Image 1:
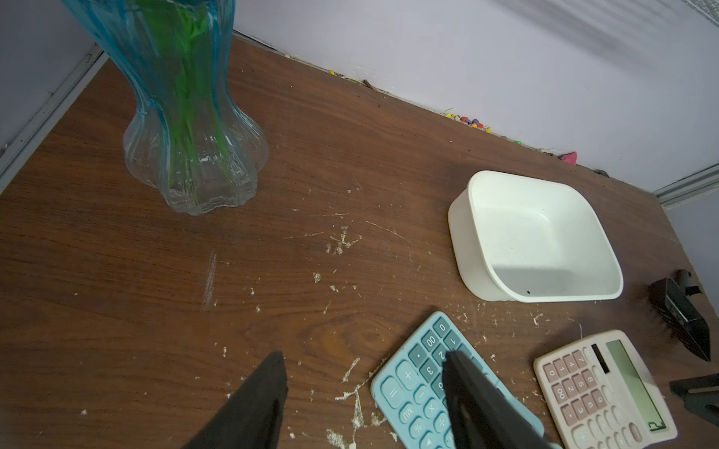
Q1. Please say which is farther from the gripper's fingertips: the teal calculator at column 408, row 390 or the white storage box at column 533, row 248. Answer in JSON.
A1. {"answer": "white storage box"}

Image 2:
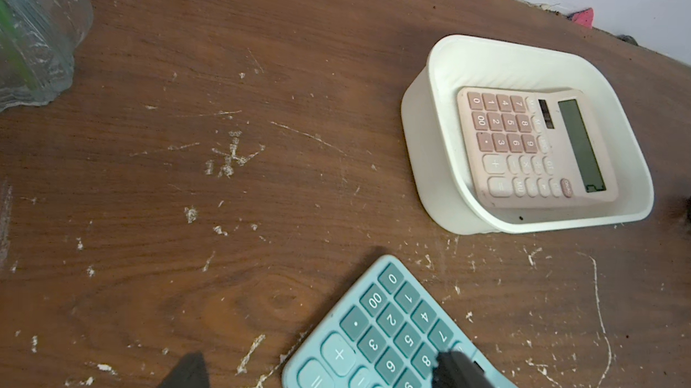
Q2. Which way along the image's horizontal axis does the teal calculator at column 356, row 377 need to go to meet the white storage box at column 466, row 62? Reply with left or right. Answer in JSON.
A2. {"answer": "right"}

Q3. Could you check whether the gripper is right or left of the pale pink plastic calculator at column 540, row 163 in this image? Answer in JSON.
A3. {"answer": "left"}

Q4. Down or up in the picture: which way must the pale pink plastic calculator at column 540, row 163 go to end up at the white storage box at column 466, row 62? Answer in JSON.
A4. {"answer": "up"}

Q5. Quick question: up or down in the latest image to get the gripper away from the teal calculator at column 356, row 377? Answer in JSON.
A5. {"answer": "up"}

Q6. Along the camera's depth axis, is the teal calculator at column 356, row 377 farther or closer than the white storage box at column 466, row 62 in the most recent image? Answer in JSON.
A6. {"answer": "closer"}

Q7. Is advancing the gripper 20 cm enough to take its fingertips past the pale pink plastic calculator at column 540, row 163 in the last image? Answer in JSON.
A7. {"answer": false}

